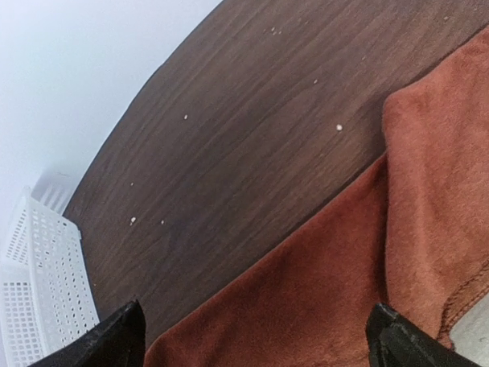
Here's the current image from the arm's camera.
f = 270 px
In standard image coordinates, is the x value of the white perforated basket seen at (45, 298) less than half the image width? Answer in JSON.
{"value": "yes"}
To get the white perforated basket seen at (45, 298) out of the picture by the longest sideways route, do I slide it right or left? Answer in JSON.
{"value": "right"}
